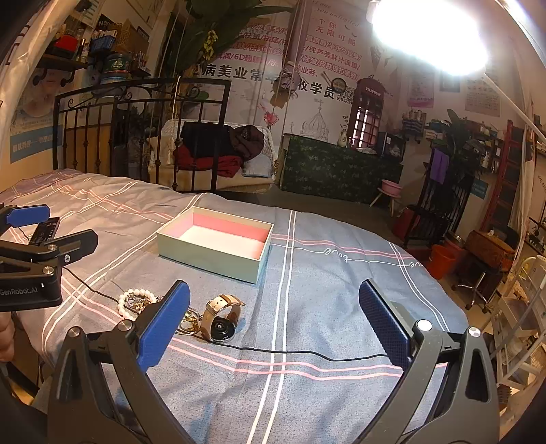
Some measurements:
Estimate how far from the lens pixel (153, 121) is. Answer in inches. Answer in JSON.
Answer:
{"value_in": 79.7}
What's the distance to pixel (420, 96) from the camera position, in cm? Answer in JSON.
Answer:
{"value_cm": 226.3}
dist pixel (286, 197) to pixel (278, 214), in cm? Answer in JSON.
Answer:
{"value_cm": 189.5}
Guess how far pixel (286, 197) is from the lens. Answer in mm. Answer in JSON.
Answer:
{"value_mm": 2513}
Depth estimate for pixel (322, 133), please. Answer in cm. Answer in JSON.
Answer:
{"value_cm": 285.7}
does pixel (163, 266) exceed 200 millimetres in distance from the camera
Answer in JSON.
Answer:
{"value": true}
